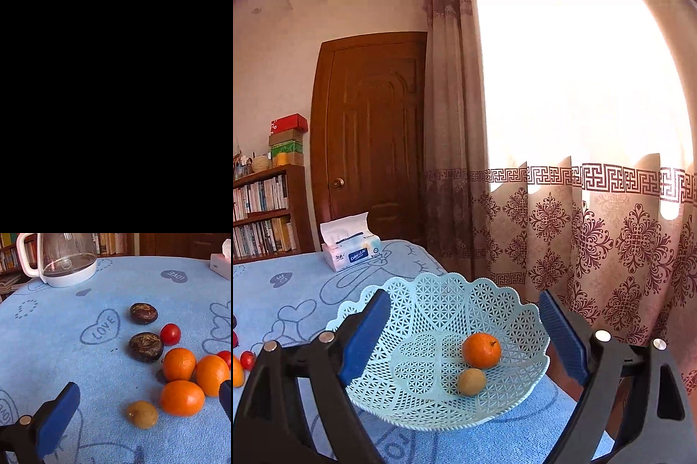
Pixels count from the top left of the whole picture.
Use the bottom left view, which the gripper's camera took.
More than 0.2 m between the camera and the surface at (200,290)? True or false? True.
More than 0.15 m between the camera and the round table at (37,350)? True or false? True.
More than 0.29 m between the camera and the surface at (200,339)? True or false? False.
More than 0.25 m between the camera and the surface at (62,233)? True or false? True.
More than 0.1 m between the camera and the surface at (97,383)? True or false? True.
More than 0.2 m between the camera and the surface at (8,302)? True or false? True.
